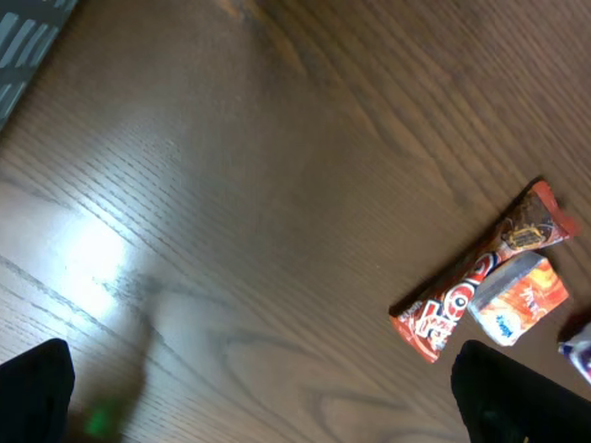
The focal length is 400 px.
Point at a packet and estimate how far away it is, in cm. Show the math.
Location: (536, 227)
Endpoints: (408, 343), (557, 206)
Span in pixels = sqrt((557 - 408)^2 + (343 - 206)^2) = 202 px
Physical span ≈ 16.8 cm
Depth = focal length * physical span / span in pixels = 400 * 16.8 / 202 = 33.3 cm
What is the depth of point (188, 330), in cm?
34.2
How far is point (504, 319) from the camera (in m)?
0.34
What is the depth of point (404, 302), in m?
0.36
